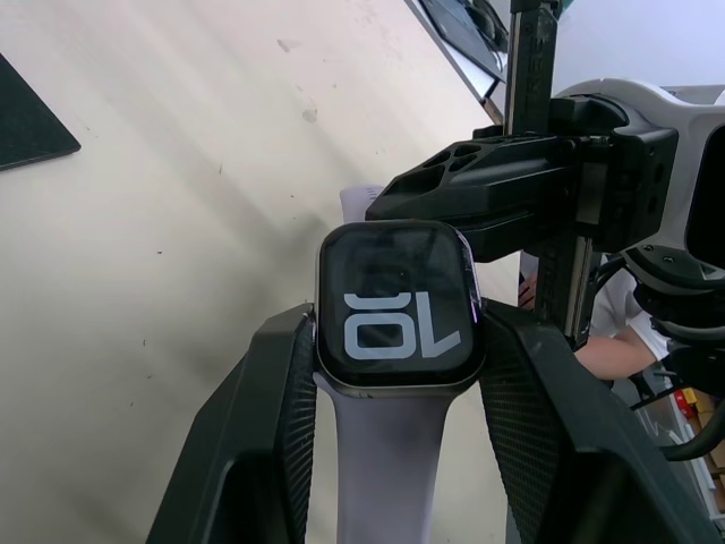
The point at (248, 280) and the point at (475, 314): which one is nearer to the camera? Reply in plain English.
Comparing the point at (248, 280) with the point at (475, 314), the nearer to the camera is the point at (475, 314).
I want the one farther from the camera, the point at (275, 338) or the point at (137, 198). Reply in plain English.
Comparing how far the point at (275, 338) and the point at (137, 198) are from the camera, the farther is the point at (137, 198).
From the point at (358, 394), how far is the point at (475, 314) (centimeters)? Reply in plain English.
The distance from the point at (358, 394) to the point at (475, 314) is 2.9 cm.
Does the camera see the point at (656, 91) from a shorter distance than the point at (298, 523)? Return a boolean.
False
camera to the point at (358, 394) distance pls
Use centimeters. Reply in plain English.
Relative to the camera, the point at (358, 394) sits at a depth of 8.6 cm.
